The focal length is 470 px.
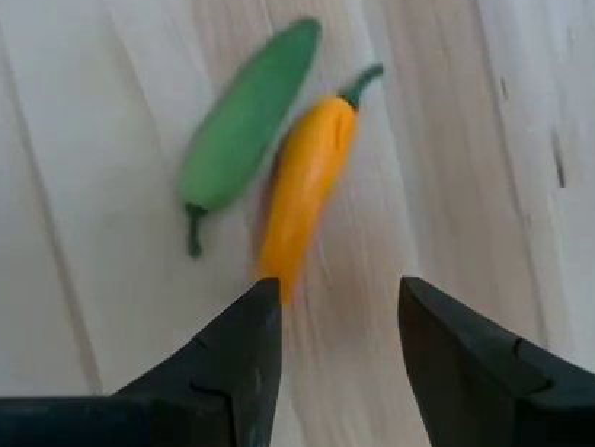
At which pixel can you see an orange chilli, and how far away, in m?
(304,194), 0.110 m

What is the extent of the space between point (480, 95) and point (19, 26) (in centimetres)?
11.7

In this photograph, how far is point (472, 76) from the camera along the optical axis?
0.429ft

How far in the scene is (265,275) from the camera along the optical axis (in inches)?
4.49

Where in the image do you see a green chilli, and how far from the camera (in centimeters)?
[250,115], 10.8 centimeters

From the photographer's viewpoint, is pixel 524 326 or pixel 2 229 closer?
pixel 2 229

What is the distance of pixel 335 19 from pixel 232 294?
0.075m

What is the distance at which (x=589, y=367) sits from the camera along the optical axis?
0.144m

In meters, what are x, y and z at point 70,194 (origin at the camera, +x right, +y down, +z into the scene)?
(-0.053, -0.007, 0.110)

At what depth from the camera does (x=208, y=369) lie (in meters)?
0.065

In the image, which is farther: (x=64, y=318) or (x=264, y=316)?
(x=64, y=318)

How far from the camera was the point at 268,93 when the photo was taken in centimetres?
10.9

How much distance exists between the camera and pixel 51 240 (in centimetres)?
11.0

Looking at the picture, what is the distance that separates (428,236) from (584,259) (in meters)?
0.052

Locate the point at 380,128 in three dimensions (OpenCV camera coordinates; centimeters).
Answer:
(2.2, -2.5, 12.6)

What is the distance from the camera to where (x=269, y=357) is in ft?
0.281

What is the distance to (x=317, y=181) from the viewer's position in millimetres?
110

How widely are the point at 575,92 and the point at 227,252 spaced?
4.36 inches
